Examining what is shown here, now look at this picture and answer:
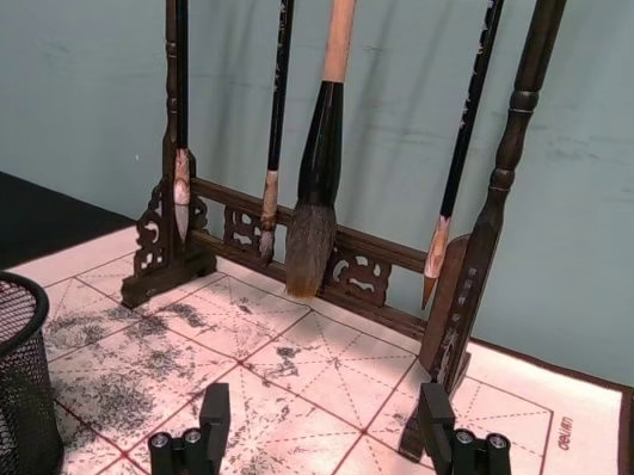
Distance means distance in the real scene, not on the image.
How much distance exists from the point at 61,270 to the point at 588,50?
0.454m

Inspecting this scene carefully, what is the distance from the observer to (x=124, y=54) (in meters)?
0.503

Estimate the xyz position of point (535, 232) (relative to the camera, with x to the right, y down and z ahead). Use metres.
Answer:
(0.165, -0.004, 0.359)

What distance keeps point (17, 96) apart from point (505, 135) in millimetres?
625

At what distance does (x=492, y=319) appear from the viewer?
1.278 feet

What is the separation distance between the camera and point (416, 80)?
14.60 inches

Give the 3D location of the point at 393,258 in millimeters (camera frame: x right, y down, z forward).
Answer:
(48, 13, 297)

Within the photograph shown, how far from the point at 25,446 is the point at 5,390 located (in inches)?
1.42

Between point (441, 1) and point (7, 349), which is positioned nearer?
point (7, 349)

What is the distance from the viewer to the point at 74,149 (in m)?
0.582

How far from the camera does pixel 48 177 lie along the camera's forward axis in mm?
622

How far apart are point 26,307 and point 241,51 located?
304 mm

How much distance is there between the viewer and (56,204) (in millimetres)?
570

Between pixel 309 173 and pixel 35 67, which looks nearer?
pixel 309 173

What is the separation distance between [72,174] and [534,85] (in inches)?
22.00

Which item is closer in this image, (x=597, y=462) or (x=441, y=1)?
(x=597, y=462)

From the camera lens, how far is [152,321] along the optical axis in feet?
1.199

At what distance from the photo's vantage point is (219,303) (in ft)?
1.322

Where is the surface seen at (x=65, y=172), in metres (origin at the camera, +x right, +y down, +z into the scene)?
(-0.329, -0.085, 0.603)

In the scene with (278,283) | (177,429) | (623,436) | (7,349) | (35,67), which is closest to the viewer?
(7,349)

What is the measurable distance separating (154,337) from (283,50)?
0.223m

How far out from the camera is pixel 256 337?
36.3 cm

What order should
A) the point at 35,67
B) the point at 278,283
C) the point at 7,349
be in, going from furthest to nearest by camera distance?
1. the point at 35,67
2. the point at 278,283
3. the point at 7,349
